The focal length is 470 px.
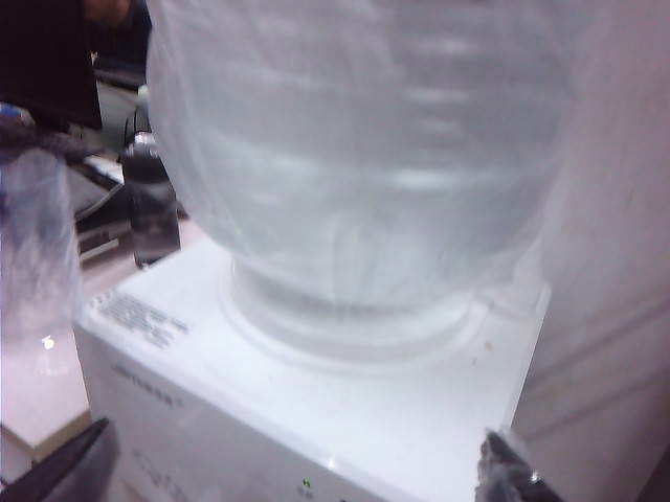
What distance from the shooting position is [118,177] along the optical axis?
951 millimetres

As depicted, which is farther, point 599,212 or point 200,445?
point 599,212

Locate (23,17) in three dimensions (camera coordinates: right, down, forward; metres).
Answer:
(-0.589, -0.431, 0.878)

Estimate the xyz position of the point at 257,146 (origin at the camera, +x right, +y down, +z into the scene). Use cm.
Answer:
(-4.0, -4.9, 22.7)

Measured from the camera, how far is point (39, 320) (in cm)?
63.7

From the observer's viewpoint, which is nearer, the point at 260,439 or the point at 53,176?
the point at 260,439

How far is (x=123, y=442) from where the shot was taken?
9.2cm

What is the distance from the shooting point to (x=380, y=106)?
0.204m

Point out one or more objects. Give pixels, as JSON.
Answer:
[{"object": "big clear bottle", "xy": [356, 158]}]

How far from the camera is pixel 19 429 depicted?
0.489 m

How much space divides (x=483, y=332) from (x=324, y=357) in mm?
125

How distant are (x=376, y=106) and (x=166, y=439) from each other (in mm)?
264

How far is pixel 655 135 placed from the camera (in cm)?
37.4

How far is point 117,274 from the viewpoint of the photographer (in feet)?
2.454

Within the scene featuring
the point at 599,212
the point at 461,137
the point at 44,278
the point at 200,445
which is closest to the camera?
the point at 461,137

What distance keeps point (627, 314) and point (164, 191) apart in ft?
2.035

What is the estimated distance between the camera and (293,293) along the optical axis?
335 millimetres

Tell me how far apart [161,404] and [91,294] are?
1.500ft
